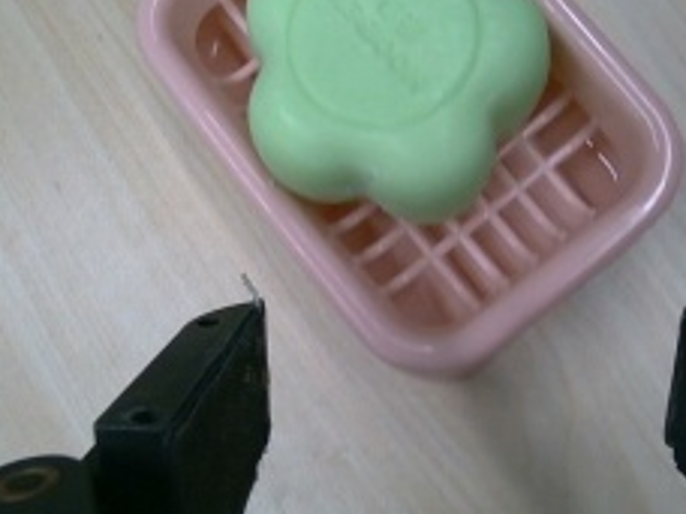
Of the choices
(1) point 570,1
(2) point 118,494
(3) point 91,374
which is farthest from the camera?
(3) point 91,374

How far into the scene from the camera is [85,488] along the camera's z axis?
0.06m

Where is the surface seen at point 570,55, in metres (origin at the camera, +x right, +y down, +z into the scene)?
(0.053, -0.047, 0.152)

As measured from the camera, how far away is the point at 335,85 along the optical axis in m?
0.13

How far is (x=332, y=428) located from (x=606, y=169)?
9.5cm

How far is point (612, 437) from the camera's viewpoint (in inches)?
6.26

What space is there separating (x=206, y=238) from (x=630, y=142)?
11.3 centimetres

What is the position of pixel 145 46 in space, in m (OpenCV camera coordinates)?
(-0.046, -0.049, 0.162)

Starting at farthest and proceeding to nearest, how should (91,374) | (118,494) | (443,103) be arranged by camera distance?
(91,374)
(443,103)
(118,494)

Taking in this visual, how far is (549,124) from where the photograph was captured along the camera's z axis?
160mm

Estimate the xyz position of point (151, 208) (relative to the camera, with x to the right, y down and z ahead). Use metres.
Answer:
(-0.053, -0.013, 0.192)

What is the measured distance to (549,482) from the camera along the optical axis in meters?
0.16

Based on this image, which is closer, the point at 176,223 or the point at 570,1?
the point at 570,1

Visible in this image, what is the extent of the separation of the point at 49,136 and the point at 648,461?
0.621 ft

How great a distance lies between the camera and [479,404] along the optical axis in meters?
0.17

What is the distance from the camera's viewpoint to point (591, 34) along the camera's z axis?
0.480 ft

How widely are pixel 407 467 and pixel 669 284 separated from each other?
0.273 feet

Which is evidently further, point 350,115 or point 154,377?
point 350,115

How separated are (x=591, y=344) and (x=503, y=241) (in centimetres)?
3.7

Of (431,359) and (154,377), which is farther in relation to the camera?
(431,359)

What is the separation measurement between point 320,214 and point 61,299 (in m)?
0.09

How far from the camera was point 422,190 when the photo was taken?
130mm

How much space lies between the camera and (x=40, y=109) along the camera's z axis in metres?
0.20
